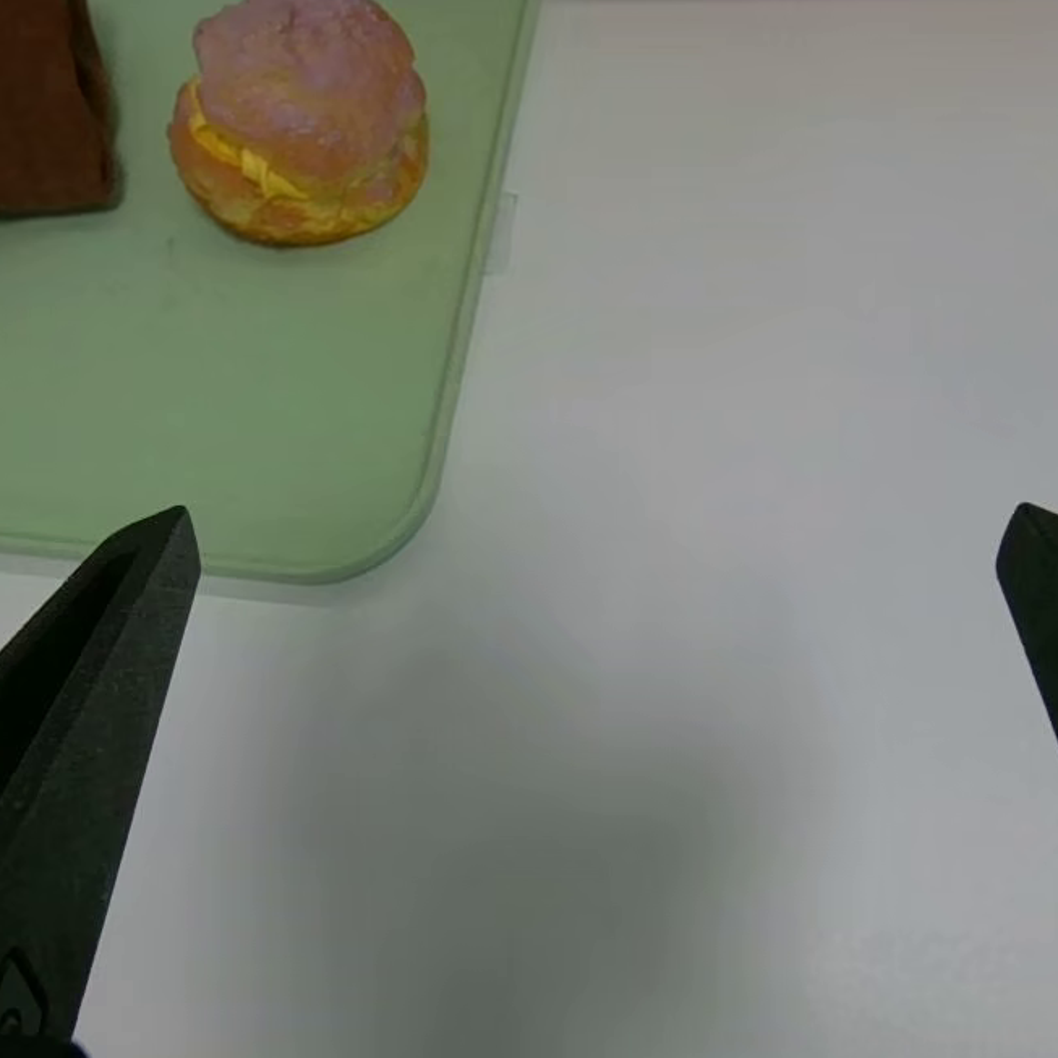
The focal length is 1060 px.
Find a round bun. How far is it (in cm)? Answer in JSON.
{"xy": [297, 135], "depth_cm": 28.7}
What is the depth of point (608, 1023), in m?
0.235
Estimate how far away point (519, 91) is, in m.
0.339
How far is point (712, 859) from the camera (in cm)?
24.4
